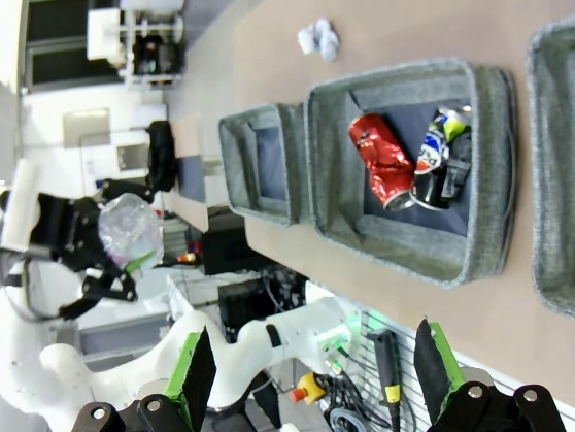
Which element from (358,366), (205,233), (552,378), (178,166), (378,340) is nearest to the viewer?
(552,378)

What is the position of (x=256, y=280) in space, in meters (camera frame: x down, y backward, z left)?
(0.512, -2.953, 0.248)

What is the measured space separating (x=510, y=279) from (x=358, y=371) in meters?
0.580

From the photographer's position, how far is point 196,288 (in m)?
2.860

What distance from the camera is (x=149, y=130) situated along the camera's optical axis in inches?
88.14

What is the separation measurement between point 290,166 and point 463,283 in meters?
0.374

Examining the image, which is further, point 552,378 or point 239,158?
point 239,158

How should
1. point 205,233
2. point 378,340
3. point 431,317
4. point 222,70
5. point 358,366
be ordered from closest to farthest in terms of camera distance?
point 431,317 → point 378,340 → point 358,366 → point 205,233 → point 222,70

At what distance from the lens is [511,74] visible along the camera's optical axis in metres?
0.321

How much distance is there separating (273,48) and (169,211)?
1959mm

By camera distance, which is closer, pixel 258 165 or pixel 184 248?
pixel 258 165

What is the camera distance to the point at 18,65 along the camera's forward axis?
4.359 meters

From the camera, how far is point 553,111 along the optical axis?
0.241m

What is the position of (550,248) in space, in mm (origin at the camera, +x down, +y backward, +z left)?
(23, -248, -209)

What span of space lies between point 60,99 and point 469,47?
620.6cm

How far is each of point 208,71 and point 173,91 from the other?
1.881 metres

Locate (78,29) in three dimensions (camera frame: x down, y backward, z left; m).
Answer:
(-3.023, -4.863, 3.287)

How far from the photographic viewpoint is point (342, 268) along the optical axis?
64.5cm

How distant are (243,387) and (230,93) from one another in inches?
122.22

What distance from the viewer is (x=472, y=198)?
0.306m

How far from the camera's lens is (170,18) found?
4718mm

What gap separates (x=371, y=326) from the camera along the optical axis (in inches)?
31.80
